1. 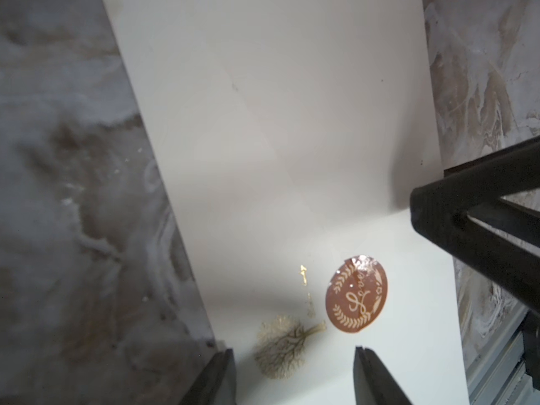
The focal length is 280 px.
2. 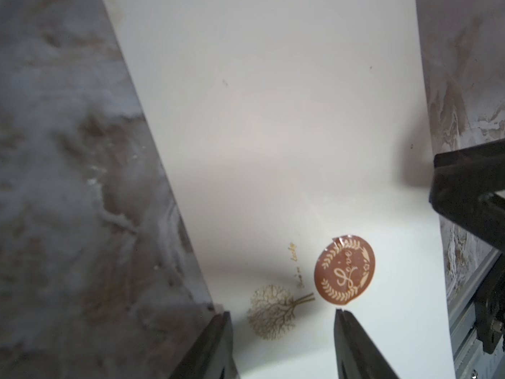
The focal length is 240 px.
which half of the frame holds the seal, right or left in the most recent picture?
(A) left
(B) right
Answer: B
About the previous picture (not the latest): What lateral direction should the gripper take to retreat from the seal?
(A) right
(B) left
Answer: B
